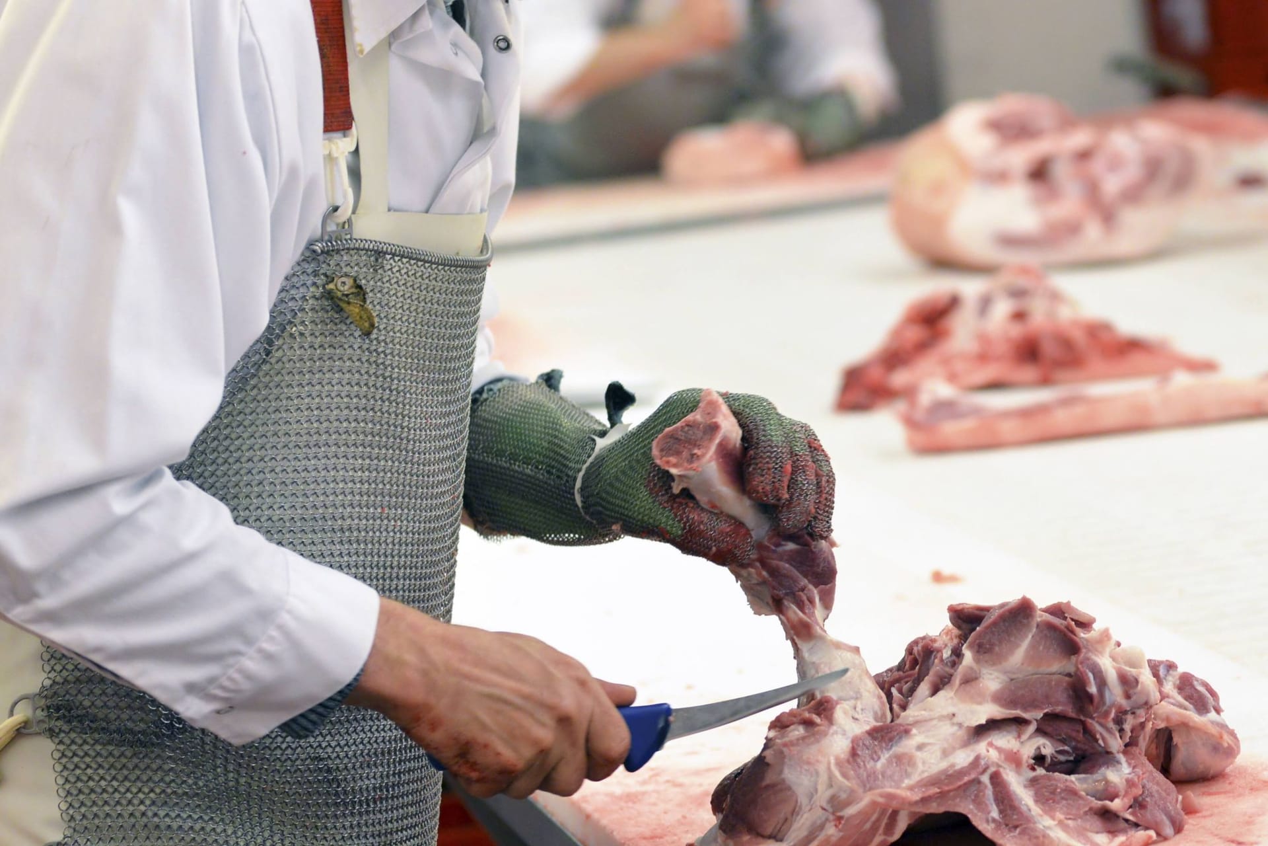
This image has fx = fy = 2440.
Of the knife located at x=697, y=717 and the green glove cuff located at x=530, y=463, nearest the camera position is the knife.
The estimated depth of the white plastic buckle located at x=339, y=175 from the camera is 138 centimeters.
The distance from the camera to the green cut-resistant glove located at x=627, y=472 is 151 centimeters.
